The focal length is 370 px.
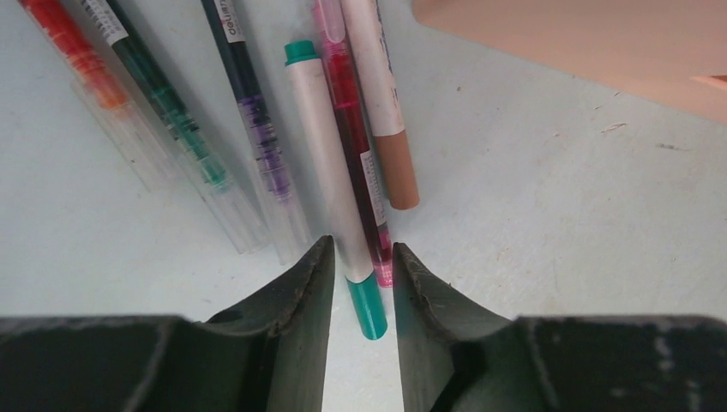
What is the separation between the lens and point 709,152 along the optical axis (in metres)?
0.170

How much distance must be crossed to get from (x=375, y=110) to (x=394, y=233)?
0.053 metres

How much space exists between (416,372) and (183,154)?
110mm

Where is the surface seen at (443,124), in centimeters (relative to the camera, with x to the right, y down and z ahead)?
(3.1, -3.3, 14.7)

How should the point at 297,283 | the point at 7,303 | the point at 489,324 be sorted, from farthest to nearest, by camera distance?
the point at 7,303 → the point at 297,283 → the point at 489,324

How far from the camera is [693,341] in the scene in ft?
0.109

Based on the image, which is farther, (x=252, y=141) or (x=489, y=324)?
(x=252, y=141)

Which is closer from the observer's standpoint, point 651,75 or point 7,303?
point 651,75

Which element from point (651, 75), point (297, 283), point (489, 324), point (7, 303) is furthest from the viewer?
point (7, 303)

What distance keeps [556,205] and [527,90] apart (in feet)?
0.176

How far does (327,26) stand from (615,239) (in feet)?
0.532

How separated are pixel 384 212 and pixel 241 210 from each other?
57 millimetres

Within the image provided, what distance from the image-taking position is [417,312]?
0.081 m

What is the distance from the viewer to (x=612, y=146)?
0.161m

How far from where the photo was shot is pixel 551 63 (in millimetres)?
141

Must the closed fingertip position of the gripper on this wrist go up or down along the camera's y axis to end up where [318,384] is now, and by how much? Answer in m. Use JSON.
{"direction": "down", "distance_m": 0.034}

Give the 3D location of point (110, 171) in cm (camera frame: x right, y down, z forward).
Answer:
(-9.3, -1.3, 13.3)

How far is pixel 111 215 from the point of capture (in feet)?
0.451

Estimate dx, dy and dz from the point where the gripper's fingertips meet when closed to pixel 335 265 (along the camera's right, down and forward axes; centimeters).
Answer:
(-1.1, 0.7, 0.8)

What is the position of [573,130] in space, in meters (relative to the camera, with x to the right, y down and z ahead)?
(0.089, -0.033, 0.156)

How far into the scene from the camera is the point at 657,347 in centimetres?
3.3

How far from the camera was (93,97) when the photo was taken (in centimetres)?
12.4

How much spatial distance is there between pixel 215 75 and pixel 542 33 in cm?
10.8

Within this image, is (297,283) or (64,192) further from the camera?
(64,192)

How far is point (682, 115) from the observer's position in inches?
6.39

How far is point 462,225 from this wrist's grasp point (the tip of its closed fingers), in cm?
4.7

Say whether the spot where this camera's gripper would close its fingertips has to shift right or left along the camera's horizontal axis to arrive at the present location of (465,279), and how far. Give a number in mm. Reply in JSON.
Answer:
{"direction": "right", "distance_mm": 47}
